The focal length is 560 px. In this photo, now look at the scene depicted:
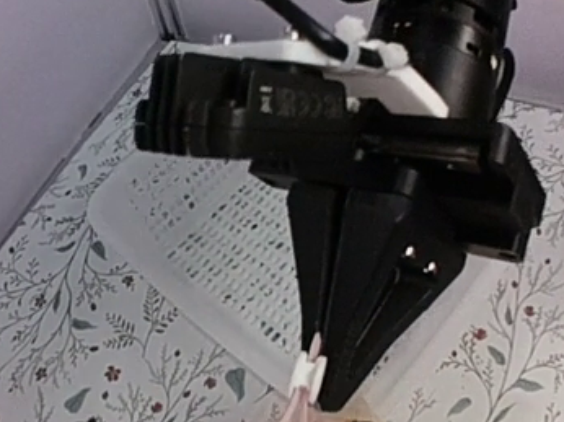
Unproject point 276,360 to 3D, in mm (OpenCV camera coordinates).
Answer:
(-4, 139, 505)

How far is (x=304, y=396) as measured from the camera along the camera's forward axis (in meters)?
0.178

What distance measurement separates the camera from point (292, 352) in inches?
20.01

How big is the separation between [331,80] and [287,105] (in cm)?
1.9

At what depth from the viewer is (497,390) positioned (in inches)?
18.13

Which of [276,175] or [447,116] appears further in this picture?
[276,175]

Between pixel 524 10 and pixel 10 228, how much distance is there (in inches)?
28.41

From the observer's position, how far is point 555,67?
68.2 centimetres

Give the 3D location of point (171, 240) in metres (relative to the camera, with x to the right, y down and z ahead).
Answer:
(-0.121, 0.033, 0.603)

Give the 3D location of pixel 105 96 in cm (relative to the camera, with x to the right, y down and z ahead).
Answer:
(-26.1, -16.8, 78.0)

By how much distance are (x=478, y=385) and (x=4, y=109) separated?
601 mm

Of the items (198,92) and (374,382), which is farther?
(374,382)

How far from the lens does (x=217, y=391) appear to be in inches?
19.49

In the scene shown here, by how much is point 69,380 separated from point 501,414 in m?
0.411

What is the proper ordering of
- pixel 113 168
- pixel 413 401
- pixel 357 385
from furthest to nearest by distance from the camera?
pixel 113 168 > pixel 413 401 > pixel 357 385

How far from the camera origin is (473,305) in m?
0.515

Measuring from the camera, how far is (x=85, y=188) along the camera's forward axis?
67.2 cm

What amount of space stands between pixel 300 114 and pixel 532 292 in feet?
1.516

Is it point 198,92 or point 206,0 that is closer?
point 198,92

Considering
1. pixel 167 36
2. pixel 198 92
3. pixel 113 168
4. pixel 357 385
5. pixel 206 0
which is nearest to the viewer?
pixel 198 92

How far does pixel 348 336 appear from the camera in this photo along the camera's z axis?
0.181 meters

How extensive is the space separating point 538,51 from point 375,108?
1.899ft

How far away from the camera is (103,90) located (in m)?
0.777
